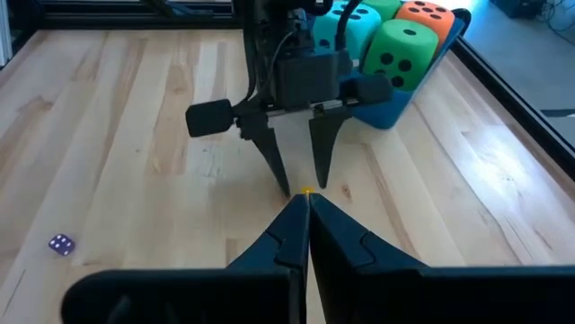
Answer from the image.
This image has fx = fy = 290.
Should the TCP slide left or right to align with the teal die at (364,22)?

Right

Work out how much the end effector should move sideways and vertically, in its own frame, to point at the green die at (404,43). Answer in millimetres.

139 mm right, then 65 mm up

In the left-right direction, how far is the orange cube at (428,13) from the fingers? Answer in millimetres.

195 mm right

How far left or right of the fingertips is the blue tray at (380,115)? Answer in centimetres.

10.7 cm right

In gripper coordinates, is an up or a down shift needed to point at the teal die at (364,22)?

Up

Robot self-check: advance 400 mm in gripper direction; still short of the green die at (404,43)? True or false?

False

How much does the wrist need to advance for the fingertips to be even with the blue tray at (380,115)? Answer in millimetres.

266 mm

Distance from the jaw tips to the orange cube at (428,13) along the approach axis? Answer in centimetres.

37.4 cm

